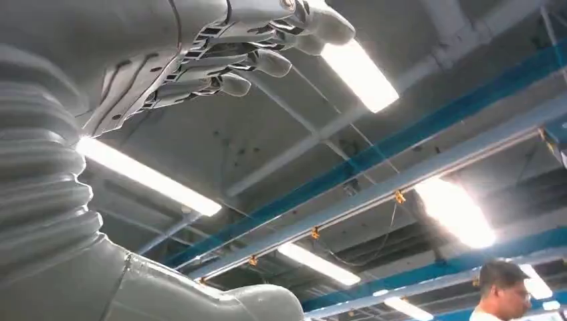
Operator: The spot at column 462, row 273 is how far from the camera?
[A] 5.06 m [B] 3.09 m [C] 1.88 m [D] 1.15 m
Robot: [B] 3.09 m
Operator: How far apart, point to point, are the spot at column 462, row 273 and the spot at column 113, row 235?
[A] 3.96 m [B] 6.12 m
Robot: [A] 3.96 m
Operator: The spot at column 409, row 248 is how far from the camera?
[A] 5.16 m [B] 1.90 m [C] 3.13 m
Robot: [C] 3.13 m
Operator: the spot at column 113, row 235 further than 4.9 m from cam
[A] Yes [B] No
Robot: [B] No
